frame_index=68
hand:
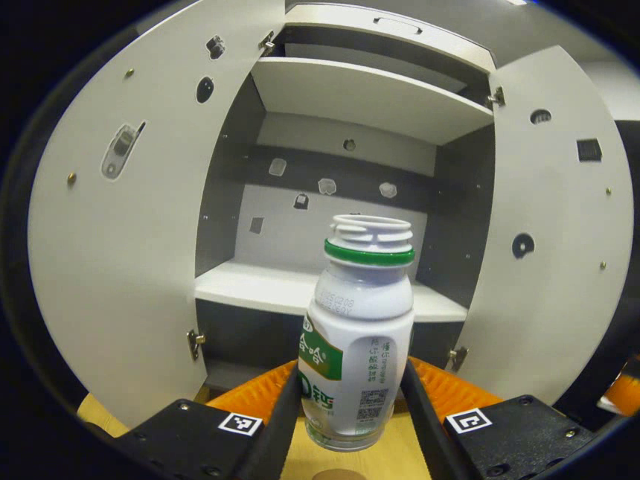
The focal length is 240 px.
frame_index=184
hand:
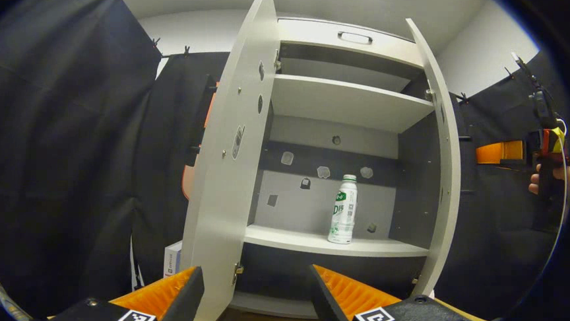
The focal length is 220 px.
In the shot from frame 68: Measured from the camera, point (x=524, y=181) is 10.5 inches away.
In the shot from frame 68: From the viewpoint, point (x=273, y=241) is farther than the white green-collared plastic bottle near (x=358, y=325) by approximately 20.8 inches.
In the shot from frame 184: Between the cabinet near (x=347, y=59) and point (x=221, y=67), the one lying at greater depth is point (x=221, y=67).
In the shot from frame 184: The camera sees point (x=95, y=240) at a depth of 20.4 inches.
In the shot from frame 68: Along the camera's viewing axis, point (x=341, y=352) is 3.3 inches out.
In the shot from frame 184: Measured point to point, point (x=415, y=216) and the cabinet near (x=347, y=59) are 23.9 inches apart.
